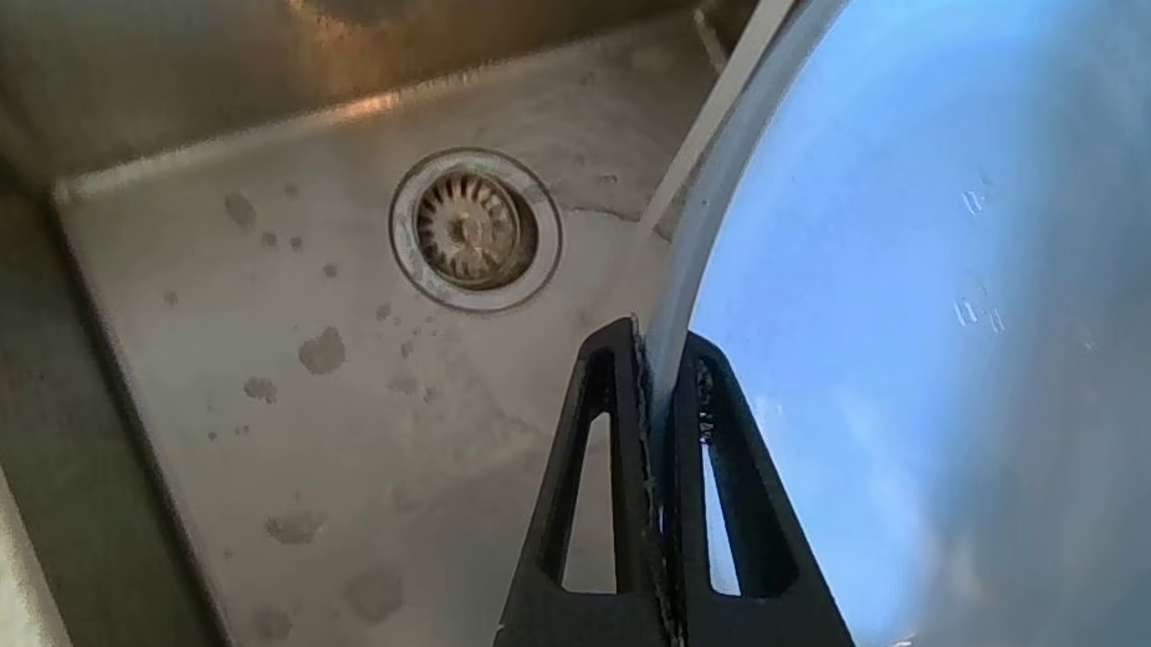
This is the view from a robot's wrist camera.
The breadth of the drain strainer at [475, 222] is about 11.8 cm.
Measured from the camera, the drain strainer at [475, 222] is 57.1 cm away.
